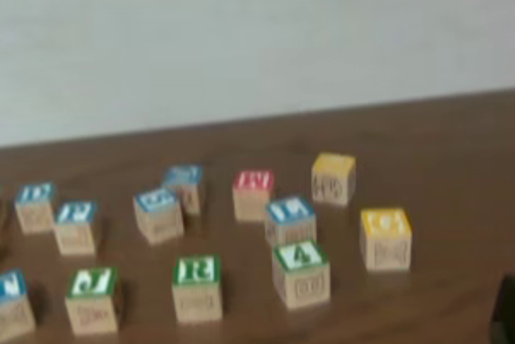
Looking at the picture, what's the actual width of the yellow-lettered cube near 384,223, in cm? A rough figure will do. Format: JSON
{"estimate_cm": 3}
